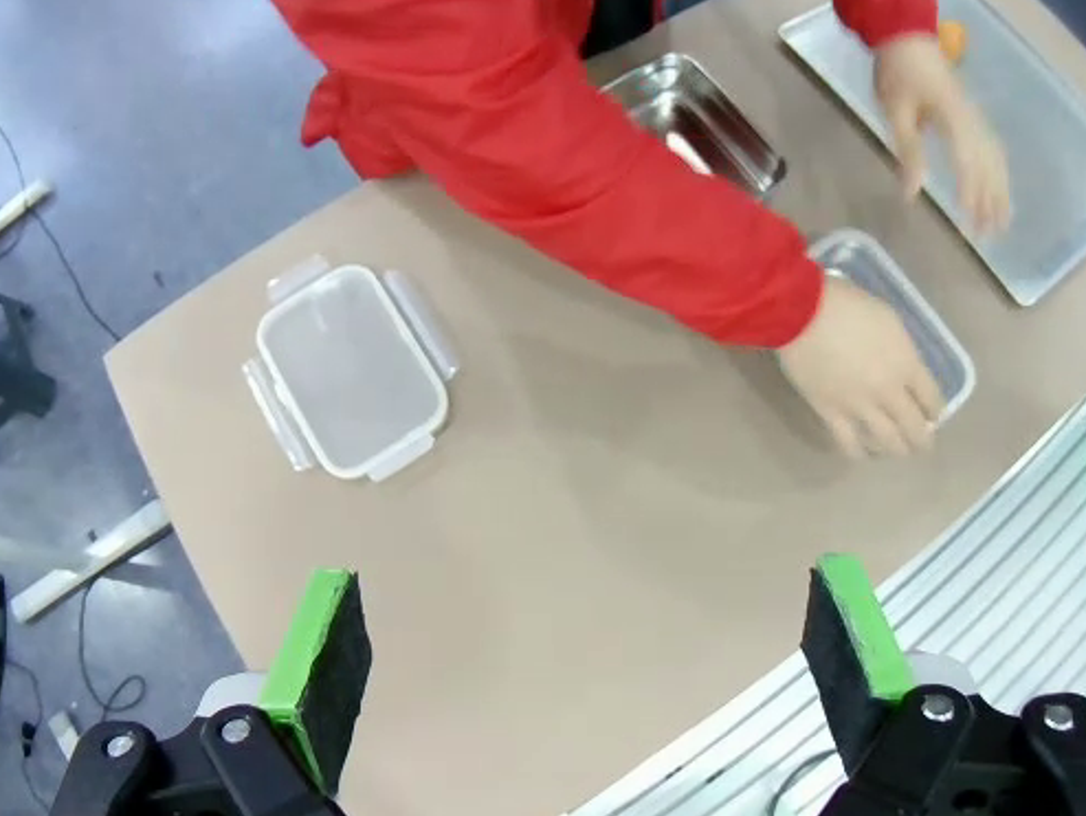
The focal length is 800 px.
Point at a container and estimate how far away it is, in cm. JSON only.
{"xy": [667, 95], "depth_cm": 79.3}
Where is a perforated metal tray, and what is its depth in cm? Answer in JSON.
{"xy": [1078, 179], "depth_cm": 78.8}
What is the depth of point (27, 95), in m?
1.892
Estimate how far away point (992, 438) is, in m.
0.694
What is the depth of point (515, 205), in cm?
51.6
